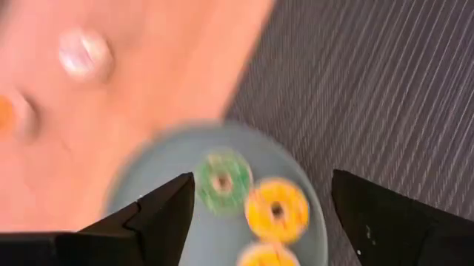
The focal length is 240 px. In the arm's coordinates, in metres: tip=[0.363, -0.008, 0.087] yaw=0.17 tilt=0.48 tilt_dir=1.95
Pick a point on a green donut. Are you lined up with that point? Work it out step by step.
Green donut: at (223, 174)
Where the gripper would land: (263, 171)
Offset right in the image ≈ -0.034 m
Offset up in the image ≈ -0.002 m
Image right, in the arm's axes = (cos(yaw), sin(yaw)) = (cos(0.17), sin(0.17)) = (0.986, 0.169)
Image up, in the arm's axes = (-sin(yaw), cos(yaw)) = (-0.169, 0.986)
Move = offset right * image right + offset up * image up = -0.034 * (0.986, 0.169) + (-0.002) * (-0.169, 0.986) = (-0.033, -0.008) m
Target = tip + move = (0.363, -0.008) + (-0.033, -0.008) = (0.330, -0.016) m
Distance to move = sqrt((-0.033)^2 + (-0.008)^2) = 0.034 m
Lined up (within 0.02 m)? 0.034 >= 0.02, so no
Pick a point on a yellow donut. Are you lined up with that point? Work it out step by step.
Yellow donut: at (277, 207)
Where the gripper would land: (263, 171)
Offset right in the image ≈ 0.010 m
Offset up in the image ≈ -0.028 m
Image right, in the arm's axes = (cos(yaw), sin(yaw)) = (cos(0.17), sin(0.17)) = (0.986, 0.169)
Image up, in the arm's axes = (-sin(yaw), cos(yaw)) = (-0.169, 0.986)
Move = offset right * image right + offset up * image up = 0.010 * (0.986, 0.169) + (-0.028) * (-0.169, 0.986) = (0.015, -0.026) m
Target = tip + move = (0.363, -0.008) + (0.015, -0.026) = (0.378, -0.034) m
Distance to move = sqrt(0.015^2 + (-0.026)^2) = 0.030 m
Lined up (within 0.02 m)? 0.030 >= 0.02, so no
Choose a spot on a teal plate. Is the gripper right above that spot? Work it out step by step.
Teal plate: at (221, 236)
Where the gripper would land: (263, 171)
Offset right in the image ≈ -0.038 m
Offset up in the image ≈ -0.058 m
Image right, in the arm's axes = (cos(yaw), sin(yaw)) = (cos(0.17), sin(0.17)) = (0.986, 0.169)
Image up, in the arm's axes = (-sin(yaw), cos(yaw)) = (-0.169, 0.986)
Move = offset right * image right + offset up * image up = -0.038 * (0.986, 0.169) + (-0.058) * (-0.169, 0.986) = (-0.028, -0.064) m
Target = tip + move = (0.363, -0.008) + (-0.028, -0.064) = (0.335, -0.072) m
Distance to move = sqrt((-0.028)^2 + (-0.064)^2) = 0.070 m
Lined up (within 0.02 m)? 0.070 >= 0.02, so no
